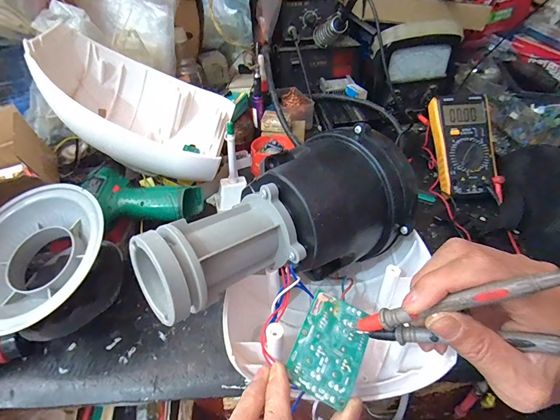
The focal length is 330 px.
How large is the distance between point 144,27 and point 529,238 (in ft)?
2.235

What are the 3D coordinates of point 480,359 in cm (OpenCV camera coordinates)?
(11.5, 8.5, 18.7)

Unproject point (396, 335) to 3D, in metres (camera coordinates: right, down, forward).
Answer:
(0.080, 0.087, 0.224)

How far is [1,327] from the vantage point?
28.6 cm

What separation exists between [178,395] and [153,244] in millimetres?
191

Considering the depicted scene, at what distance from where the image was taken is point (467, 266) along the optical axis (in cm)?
18.1

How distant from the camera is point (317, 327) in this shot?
0.800 feet

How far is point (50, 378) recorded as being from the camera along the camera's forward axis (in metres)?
0.328

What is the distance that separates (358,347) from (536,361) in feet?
0.343

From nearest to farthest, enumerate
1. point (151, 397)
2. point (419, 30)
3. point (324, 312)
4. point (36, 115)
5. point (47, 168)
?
point (324, 312)
point (151, 397)
point (47, 168)
point (36, 115)
point (419, 30)

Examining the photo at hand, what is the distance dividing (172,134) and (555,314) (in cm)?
52.6

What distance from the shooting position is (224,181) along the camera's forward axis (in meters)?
0.493

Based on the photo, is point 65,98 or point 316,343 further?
point 65,98

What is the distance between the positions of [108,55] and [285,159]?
1.167ft

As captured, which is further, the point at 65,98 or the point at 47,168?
the point at 47,168

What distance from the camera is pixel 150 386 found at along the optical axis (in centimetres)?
32.0

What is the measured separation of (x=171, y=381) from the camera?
32.1 cm

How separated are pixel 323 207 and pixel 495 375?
150mm

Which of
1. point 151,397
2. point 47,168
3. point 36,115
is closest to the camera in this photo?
point 151,397

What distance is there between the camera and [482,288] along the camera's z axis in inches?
6.92

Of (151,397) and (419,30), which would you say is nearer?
(151,397)

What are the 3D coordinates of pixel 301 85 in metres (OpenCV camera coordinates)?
(0.051, -0.299, 0.786)

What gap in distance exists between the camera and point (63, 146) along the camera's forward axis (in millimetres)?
510
